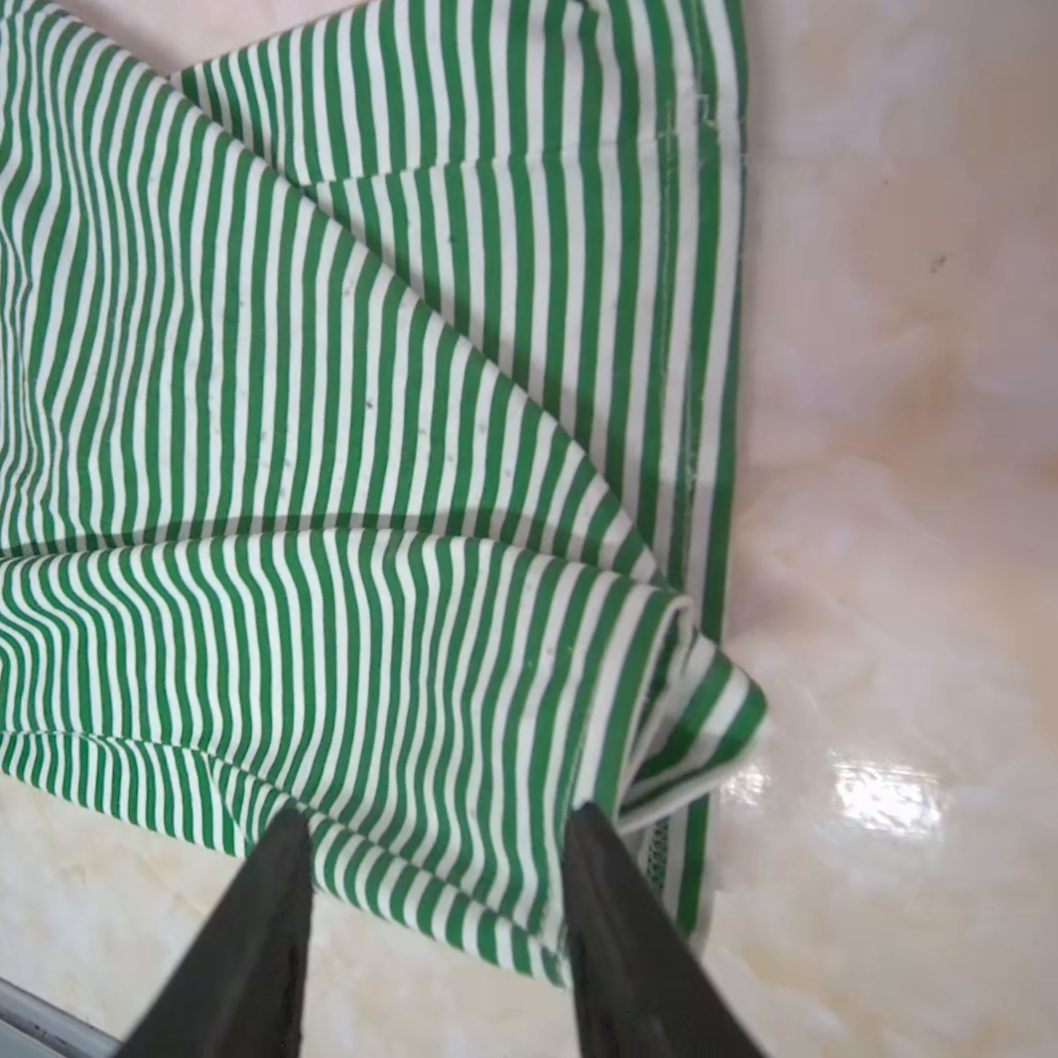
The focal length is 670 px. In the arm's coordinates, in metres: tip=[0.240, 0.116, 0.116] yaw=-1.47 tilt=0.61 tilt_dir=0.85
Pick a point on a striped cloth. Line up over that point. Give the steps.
Striped cloth: at (234, 493)
Going straight down, the gripper lands at: (554, 675)
Offset right in the picture ≈ -0.114 m
Offset up in the picture ≈ 0.037 m
Picture right, in the arm's axes = (cos(yaw), sin(yaw)) = (cos(-1.47), sin(-1.47)) = (0.101, -0.995)
Picture up, in the arm's axes = (-sin(yaw), cos(yaw)) = (0.995, 0.101)
Move = offset right × picture right + offset up × picture up = -0.114 × (0.101, -0.995) + 0.037 × (0.995, 0.101) = (0.025, 0.117) m
Goal = tip + move = (0.240, 0.116) + (0.025, 0.117) = (0.265, 0.233) m
Distance to move = √(0.025² + 0.117²) = 0.120 m
Already lined up (within 0.02 m)? 0.120 ≥ 0.02, so no
